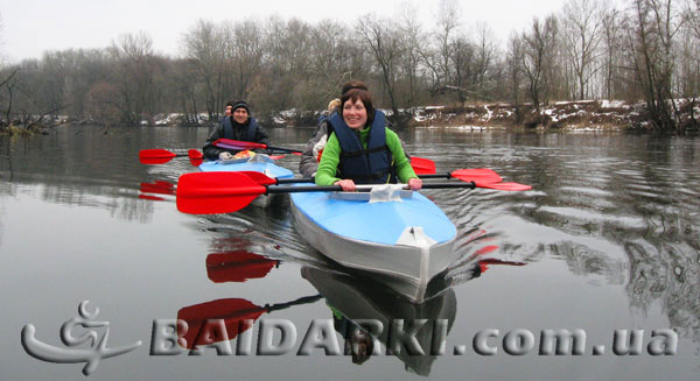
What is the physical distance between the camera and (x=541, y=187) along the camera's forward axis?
762cm

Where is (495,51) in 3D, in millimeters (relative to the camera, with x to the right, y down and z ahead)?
(11829, -11306, 39250)

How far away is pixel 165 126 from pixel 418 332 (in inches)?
2060

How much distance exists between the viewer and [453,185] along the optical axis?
4137 millimetres

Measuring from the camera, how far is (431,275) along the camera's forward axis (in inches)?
115

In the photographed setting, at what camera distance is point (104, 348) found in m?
2.50

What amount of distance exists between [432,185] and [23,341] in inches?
115

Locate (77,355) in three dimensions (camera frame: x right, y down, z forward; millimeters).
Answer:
(-1373, 835, 2430)

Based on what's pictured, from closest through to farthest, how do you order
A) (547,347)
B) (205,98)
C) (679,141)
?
1. (547,347)
2. (679,141)
3. (205,98)

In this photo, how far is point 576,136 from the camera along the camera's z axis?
22234mm

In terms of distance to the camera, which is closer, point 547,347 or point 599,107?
point 547,347

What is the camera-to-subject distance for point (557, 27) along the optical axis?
33.1 metres

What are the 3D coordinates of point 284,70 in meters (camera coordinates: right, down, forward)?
(-6.09, -11.10, 44.50)

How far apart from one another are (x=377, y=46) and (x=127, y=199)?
105 feet

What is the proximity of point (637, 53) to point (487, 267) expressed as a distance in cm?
2361

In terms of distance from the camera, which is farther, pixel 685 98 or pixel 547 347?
pixel 685 98

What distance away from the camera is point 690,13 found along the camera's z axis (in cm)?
2092

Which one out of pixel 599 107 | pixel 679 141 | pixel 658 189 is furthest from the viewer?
pixel 599 107

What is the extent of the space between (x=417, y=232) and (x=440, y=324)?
1.82ft

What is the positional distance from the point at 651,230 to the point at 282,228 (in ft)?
11.9

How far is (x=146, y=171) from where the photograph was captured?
9969 mm

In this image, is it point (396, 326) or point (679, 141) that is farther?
point (679, 141)

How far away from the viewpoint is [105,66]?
5647 cm
